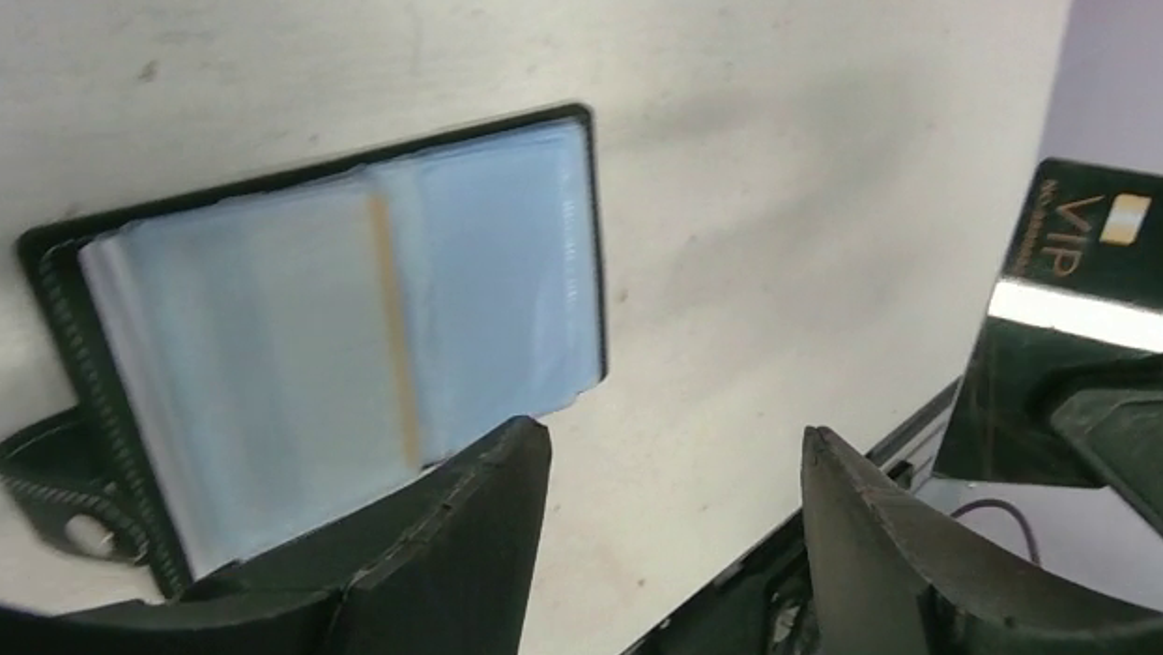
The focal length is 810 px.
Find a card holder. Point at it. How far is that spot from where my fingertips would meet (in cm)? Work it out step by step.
Where the fingertips would meet: at (670, 439), depth ≈ 14.9 cm
Card holder: at (502, 337), depth ≈ 25.9 cm
Ahead = object depth − fingertip depth = 25.9 − 14.9 = 11.0 cm
Right of the fingertips ≈ -5.8 cm
Down from the fingertips ≈ -2.0 cm
Straight-line distance = √(ahead² + right² + down²) = √(11.0² + (-5.8)² + (-2.0)²) = 12.6 cm
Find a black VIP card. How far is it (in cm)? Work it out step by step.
Position in the image: (1119, 232)
Edge pixels: (992, 298), (1147, 353)
Size in the image = √((1147 − 992)² + (353 − 298)²) = 164 px
Actual size ≈ 4.1 cm
Depth = focal length × actual size / size in the image = 810 × 4.1 / 164 = 20.2 cm
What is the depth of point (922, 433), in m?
0.659
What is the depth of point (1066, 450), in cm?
20.8
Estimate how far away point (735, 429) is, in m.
0.418
